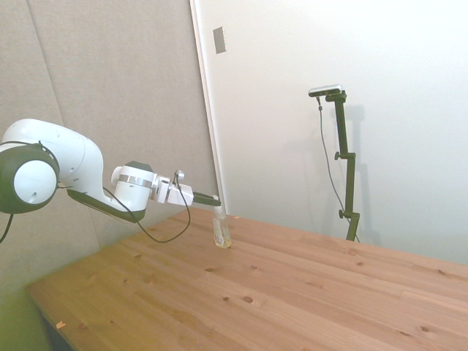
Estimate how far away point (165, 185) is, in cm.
87.7
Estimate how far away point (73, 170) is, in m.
0.605
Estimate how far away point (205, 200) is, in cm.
95.3
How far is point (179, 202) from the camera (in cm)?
87.7
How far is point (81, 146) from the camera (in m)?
0.609
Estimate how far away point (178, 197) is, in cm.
87.5
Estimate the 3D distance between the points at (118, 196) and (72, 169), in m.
0.219
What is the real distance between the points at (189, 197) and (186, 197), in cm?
0.9
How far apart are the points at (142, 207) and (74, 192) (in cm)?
20.9
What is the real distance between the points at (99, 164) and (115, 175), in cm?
22.5
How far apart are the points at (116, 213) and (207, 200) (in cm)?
29.4
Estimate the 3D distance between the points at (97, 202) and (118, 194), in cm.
11.6
